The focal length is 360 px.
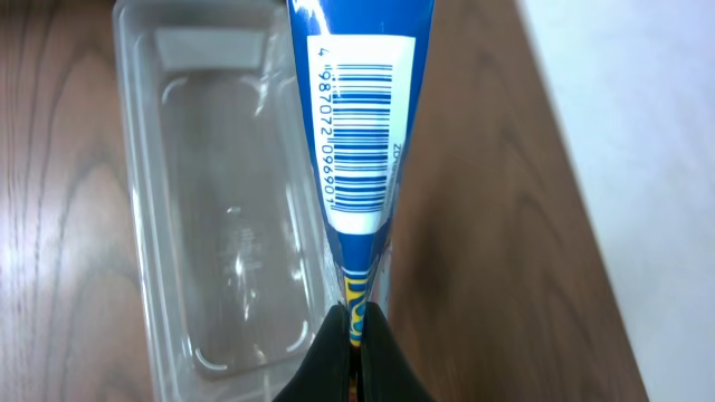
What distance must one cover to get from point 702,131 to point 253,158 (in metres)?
0.449

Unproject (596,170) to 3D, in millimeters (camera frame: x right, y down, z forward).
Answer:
(311, -37, 462)

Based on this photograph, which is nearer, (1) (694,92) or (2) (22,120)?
(2) (22,120)

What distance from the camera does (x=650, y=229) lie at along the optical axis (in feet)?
1.347

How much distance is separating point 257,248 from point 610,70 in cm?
45.6

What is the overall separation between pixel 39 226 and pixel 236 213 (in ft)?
0.512

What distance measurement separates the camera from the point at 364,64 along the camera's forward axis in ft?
0.230

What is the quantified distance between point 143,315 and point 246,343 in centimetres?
9.0

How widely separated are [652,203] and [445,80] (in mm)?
277

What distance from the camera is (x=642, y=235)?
1.379 ft

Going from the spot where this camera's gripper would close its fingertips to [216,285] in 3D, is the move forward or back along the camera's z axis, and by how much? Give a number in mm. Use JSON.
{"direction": "forward", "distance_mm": 235}

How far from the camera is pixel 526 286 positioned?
1.431 feet

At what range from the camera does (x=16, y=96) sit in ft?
1.021

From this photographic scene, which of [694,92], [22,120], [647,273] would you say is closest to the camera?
[22,120]

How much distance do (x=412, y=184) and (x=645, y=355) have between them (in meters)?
0.354

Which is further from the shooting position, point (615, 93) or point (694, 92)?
point (615, 93)

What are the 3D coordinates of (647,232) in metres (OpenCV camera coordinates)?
(0.339, 0.039, 0.415)

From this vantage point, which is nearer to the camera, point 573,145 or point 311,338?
point 311,338

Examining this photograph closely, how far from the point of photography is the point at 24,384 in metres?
0.274

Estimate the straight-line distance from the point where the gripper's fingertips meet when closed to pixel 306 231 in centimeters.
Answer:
27.6

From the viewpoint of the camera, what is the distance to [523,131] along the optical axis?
1.596 ft

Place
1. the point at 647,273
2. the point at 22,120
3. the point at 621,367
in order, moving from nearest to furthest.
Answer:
the point at 22,120 < the point at 647,273 < the point at 621,367

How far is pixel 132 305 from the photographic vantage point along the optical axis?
306 mm

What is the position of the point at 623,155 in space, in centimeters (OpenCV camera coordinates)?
(32.2, -5.2, 42.8)

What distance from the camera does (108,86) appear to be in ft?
1.104

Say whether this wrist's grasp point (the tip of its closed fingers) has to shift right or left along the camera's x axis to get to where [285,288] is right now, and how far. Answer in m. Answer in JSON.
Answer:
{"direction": "left", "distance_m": 0.066}

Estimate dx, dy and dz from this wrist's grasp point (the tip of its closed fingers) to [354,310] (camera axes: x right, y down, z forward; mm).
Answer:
(0, -10, -13)
